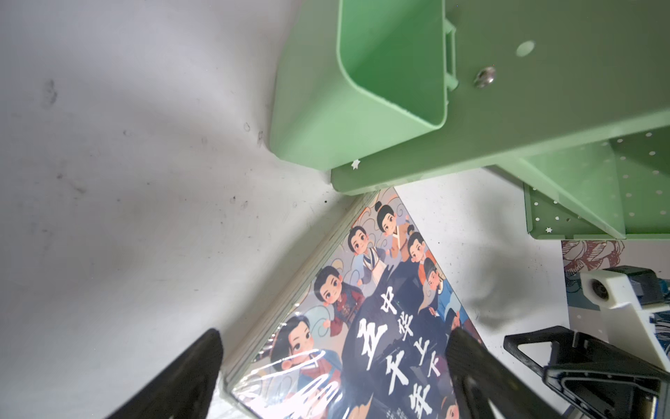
**Question:** How far from the camera would you say the spot at pixel (x=471, y=305) is?
**Answer:** 31.7 centimetres

**Question:** How far from the camera would you say the spot at pixel (x=451, y=167) is?
**Answer:** 12.0 centimetres

**Question:** How far from the camera would you say the spot at pixel (x=232, y=43) is?
**Answer:** 16.3 centimetres

**Question:** How far from the camera would you say the spot at pixel (x=335, y=195) is?
**Answer:** 20.2 centimetres

**Question:** How far from the camera would you say the spot at pixel (x=269, y=290) is?
**Answer:** 16.0 centimetres

**Question:** How far from the camera would you say the spot at pixel (x=214, y=127) is?
**Answer:** 15.1 centimetres

